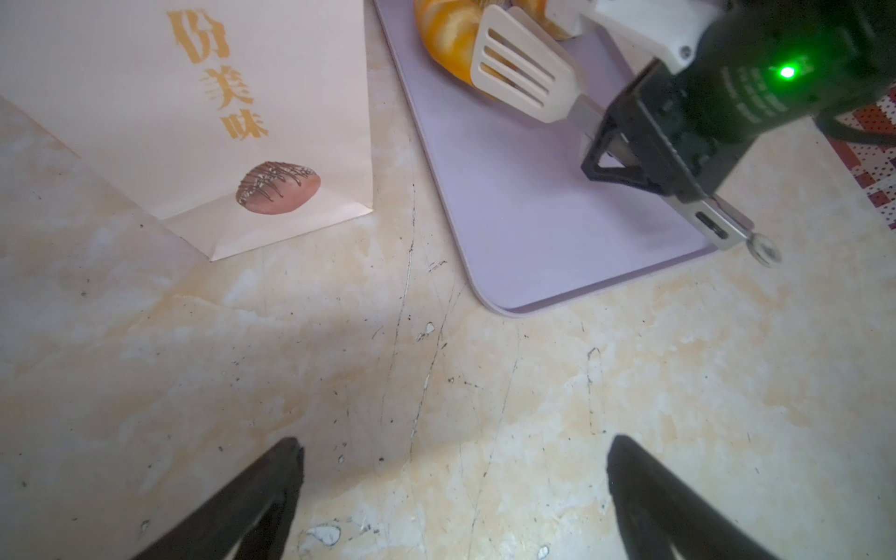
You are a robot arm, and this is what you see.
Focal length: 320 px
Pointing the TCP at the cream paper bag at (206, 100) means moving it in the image up.
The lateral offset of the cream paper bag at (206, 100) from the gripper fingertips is 94 mm to the left.
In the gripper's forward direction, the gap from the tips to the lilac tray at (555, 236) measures 189 mm.
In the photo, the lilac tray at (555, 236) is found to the right of the gripper.
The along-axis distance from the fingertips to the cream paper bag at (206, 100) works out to 77 mm.
